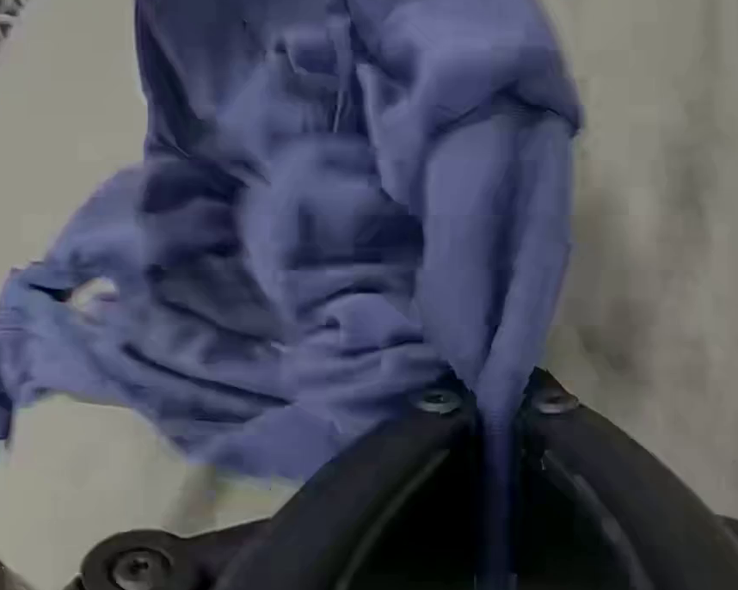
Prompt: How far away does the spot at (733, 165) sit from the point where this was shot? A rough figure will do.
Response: About 5 inches

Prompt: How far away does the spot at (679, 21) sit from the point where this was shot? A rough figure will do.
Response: About 6 inches

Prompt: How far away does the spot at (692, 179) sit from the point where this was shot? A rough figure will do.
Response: About 5 inches

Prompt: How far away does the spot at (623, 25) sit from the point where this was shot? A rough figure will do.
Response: About 6 inches

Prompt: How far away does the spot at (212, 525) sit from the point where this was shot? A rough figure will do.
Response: About 9 inches

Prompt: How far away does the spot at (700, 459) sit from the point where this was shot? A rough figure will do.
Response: About 5 inches

